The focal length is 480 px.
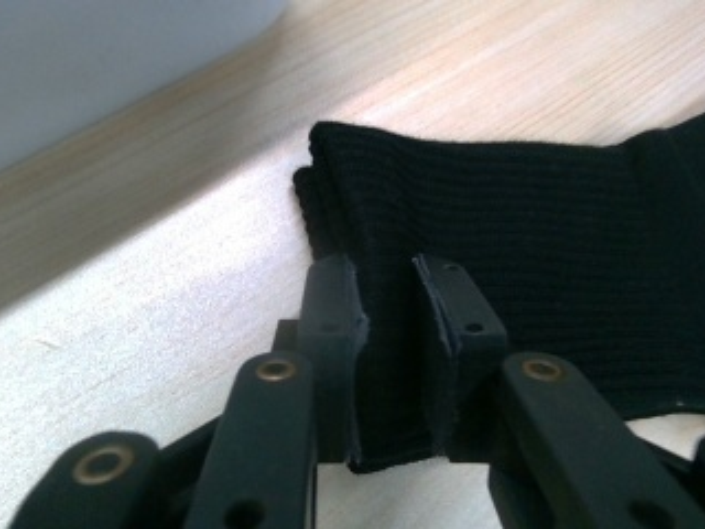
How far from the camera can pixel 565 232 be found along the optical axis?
0.122 m

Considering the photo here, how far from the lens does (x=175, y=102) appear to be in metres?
0.120

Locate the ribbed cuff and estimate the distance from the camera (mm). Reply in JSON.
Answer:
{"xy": [388, 331], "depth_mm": 94}

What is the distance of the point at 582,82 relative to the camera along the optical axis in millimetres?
158

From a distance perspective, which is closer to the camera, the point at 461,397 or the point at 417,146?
the point at 461,397

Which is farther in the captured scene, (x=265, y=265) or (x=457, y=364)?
(x=265, y=265)

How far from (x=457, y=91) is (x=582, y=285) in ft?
0.222

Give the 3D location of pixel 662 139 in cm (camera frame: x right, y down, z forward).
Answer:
(9.4, -3.8, 14.7)

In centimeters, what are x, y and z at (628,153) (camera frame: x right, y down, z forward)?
(8.3, -3.4, 14.6)

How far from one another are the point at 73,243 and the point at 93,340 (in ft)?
0.074

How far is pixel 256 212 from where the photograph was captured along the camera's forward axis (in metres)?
0.117

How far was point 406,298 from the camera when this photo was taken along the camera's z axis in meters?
0.098

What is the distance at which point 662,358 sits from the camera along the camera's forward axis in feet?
0.379

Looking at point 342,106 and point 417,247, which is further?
point 342,106

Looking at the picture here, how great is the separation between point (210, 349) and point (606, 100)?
0.479 feet

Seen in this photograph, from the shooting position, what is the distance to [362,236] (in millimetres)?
97

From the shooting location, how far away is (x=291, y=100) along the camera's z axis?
12.9cm
